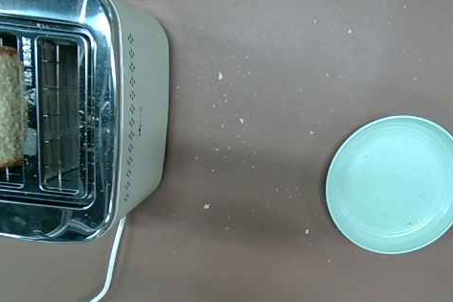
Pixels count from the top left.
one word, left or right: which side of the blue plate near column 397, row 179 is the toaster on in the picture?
left
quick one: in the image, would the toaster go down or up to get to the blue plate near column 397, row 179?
down
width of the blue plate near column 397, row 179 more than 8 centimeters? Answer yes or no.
yes
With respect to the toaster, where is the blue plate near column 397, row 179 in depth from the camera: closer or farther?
farther
